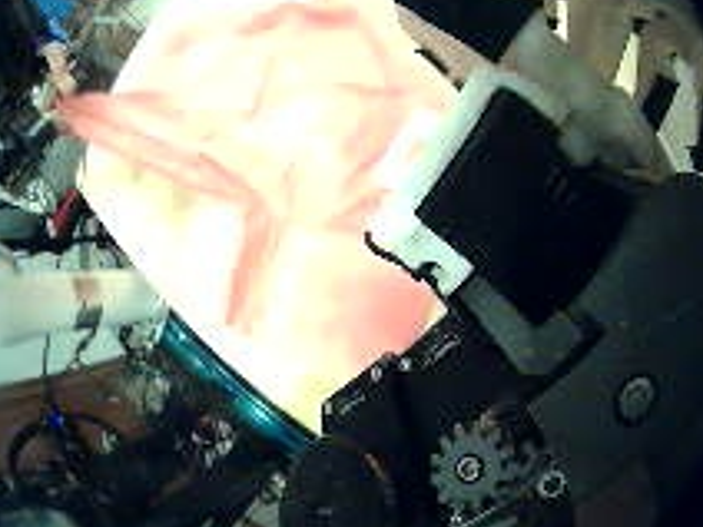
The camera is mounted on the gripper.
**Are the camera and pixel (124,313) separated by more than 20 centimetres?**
Yep

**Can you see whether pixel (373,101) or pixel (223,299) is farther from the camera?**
Pixel (223,299)

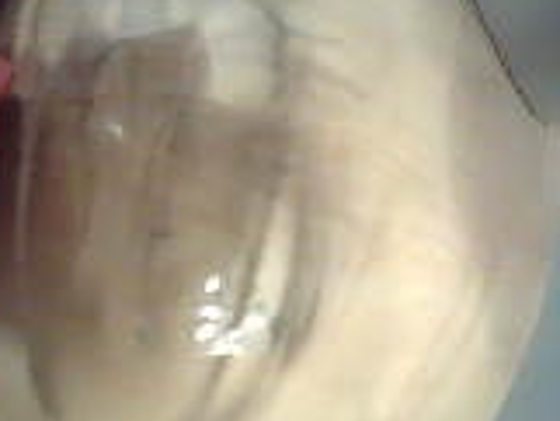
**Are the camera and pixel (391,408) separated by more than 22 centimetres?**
Nope

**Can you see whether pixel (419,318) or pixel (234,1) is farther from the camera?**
Pixel (419,318)

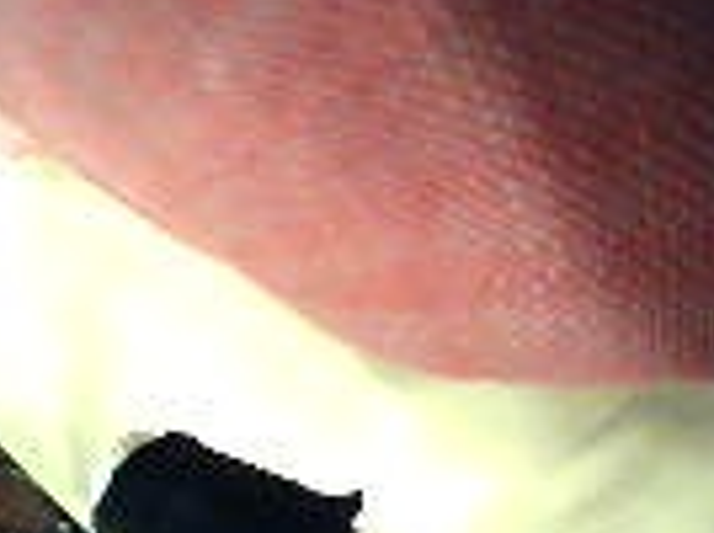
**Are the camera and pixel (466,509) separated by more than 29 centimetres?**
Nope

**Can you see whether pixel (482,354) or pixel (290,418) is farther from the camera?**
Pixel (290,418)

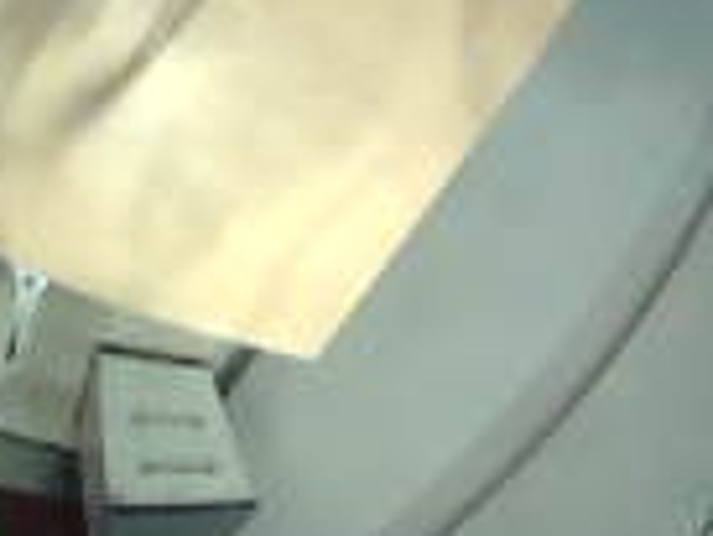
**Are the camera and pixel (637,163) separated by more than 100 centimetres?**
Nope

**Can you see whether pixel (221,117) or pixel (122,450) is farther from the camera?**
Pixel (122,450)

